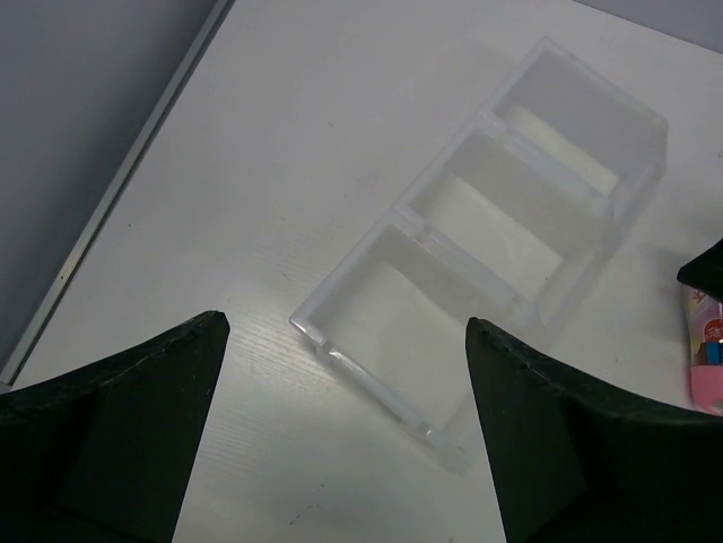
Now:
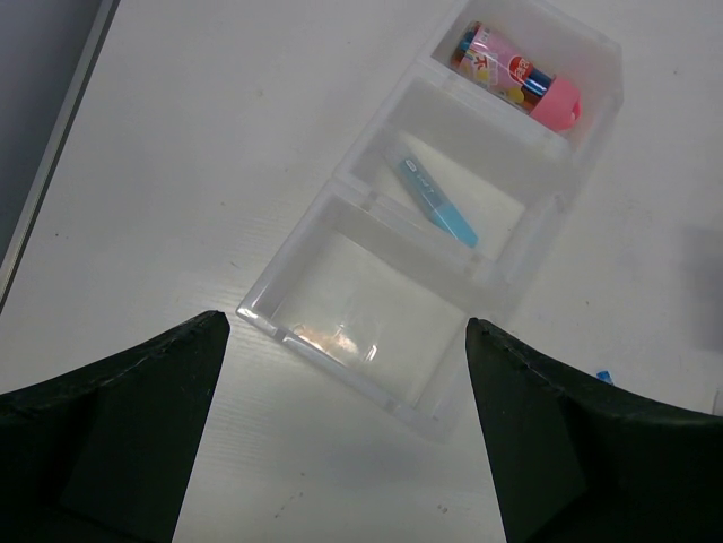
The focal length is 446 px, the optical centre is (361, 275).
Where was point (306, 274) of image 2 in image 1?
[351, 295]
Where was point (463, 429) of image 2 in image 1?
[484, 464]
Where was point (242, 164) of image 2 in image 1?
[305, 187]
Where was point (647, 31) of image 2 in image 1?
[693, 112]
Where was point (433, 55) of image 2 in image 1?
[493, 111]
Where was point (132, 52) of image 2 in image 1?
[221, 78]
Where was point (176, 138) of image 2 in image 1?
[249, 157]
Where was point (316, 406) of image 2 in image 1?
[346, 422]
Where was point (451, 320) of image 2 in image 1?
hidden
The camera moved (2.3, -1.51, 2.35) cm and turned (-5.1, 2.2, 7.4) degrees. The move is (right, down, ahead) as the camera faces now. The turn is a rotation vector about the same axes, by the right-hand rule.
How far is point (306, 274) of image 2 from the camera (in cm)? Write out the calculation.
In image 1: (351, 295)
Lens distortion: small
With the camera's turn undone = (351, 295) rotated by (5.1, -2.2, -7.4) degrees = (334, 258)
Parallax in x = 334 − 306 = 28 px
Pixels from centre = 334 − 361 = -27 px
Depth = (focal length × move right − pixels from centre × move ahead) ÷ parallax = (446 × 2.3 − (-27) × 2.35) ÷ 28 = (1025.8 − (-63.45)) ÷ 28 = 1089.25 ÷ 28 = 38.9 cm
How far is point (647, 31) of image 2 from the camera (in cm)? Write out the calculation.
In image 1: (693, 112)
Lens distortion: small
With the camera's turn undone = (693, 112) rotated by (5.1, -2.2, -7.4) degrees = (654, 29)
Parallax in x = 654 − 647 = 7 px, too small to triangulate
Estimated depth ≈ 47.4 cm
